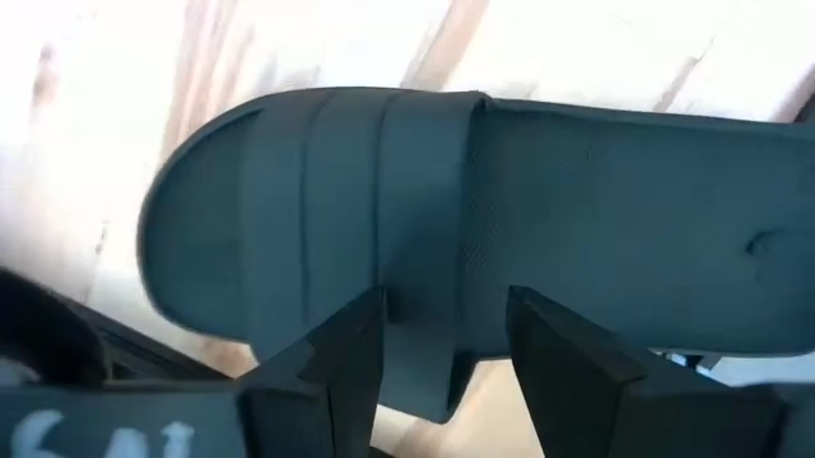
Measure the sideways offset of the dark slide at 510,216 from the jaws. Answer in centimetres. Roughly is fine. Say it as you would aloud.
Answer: right by two centimetres
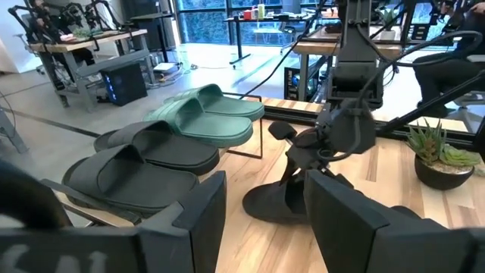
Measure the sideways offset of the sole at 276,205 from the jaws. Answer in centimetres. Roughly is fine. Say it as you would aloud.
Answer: right by five centimetres
